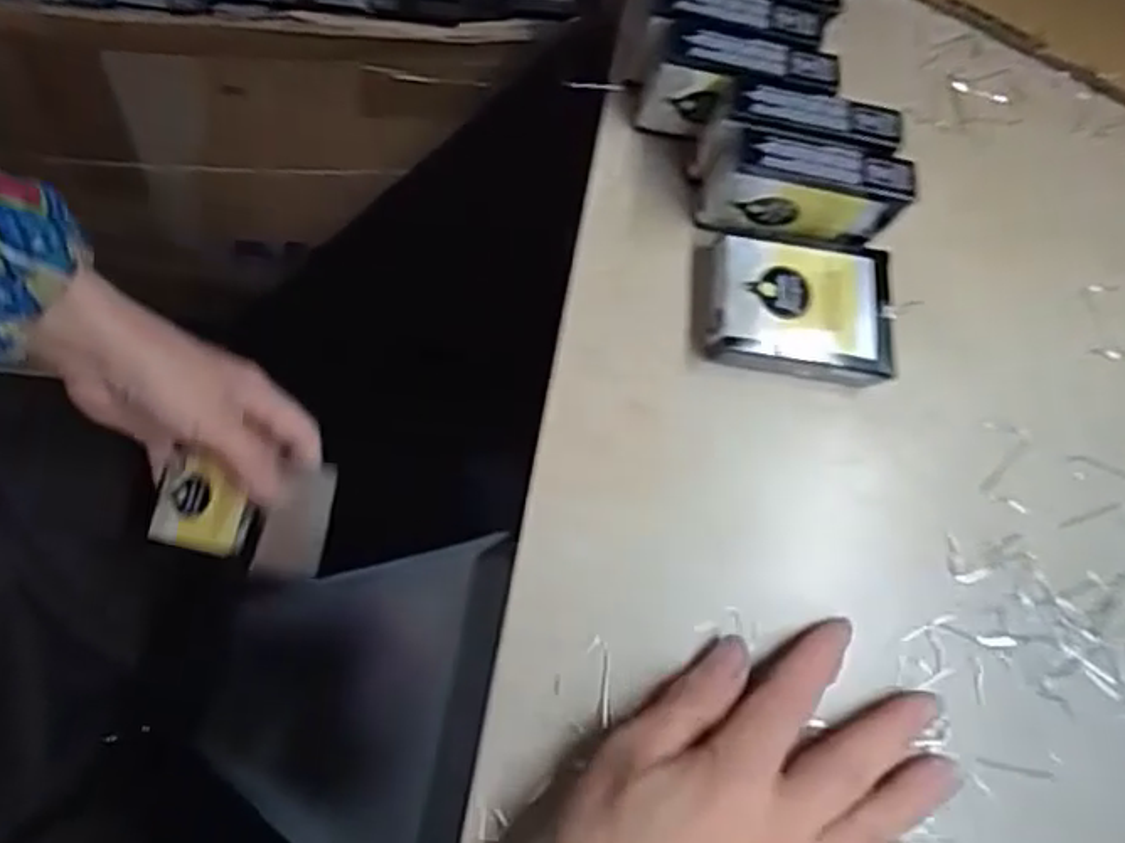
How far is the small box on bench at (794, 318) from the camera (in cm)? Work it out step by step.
Edge pixels: (692, 299), (893, 319)
True span ≈ 8.5 cm
Span in pixels = sqrt((893 - 692)^2 + (319 - 299)^2) = 202 px
Focal length ≈ 940 px
Distance from the camera = focal length * true span / span in pixels = 940 * 8.5 / 202 = 39.6 cm
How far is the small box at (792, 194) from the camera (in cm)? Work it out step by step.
Edge pixels: (705, 175), (911, 205)
True span ≈ 8.8 cm
Span in pixels = sqrt((911 - 705)^2 + (205 - 175)^2) = 208 px
Distance from the camera = focal length * true span / span in pixels = 940 * 8.8 / 208 = 39.8 cm
